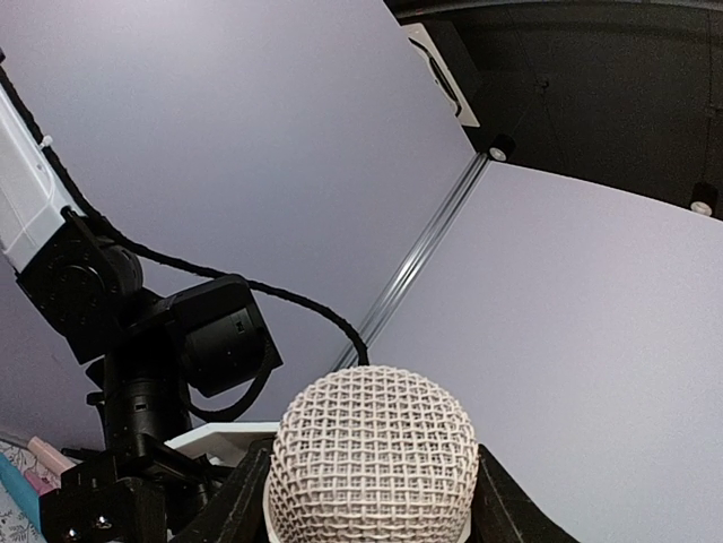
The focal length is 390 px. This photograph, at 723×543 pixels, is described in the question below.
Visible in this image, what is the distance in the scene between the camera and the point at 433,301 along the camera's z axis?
2.564ft

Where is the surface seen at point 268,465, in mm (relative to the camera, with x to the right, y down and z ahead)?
(-22, 46, 80)

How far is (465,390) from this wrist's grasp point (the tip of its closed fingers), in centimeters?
60.9

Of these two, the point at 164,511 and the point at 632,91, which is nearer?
the point at 164,511

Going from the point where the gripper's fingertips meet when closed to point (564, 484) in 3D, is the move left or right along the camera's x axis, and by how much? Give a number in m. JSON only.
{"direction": "right", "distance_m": 0.309}

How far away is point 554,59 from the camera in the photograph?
7.973ft

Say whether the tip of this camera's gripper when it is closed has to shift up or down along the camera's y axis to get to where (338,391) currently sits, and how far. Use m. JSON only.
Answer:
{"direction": "up", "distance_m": 0.027}

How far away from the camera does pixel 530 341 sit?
0.62 metres

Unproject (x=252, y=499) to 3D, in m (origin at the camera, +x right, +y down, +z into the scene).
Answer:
(-0.023, 0.048, 0.068)

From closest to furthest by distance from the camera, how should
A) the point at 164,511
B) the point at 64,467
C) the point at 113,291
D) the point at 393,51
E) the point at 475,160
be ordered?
the point at 164,511
the point at 113,291
the point at 64,467
the point at 393,51
the point at 475,160

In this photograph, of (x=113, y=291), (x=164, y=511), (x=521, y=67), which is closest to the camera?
(x=164, y=511)

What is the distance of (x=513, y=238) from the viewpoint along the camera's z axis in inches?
29.01

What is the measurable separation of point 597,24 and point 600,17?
0.205 ft

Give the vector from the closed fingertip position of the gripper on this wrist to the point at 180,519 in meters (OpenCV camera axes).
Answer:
(-0.093, 0.072, 0.056)

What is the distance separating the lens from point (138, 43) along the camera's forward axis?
390 millimetres

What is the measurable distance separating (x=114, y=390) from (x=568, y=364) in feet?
2.04

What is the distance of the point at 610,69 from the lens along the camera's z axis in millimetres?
2115

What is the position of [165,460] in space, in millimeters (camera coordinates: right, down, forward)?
(-89, 86, 144)

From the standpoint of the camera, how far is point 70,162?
0.39m

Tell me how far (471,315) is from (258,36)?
23.99 inches

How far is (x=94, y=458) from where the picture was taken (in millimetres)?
132

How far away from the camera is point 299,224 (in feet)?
2.13

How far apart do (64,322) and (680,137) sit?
320.7cm

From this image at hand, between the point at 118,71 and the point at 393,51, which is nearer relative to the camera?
the point at 118,71

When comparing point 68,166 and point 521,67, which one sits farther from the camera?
point 521,67

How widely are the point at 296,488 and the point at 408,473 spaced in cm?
2.2

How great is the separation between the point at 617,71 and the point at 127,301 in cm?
307.4
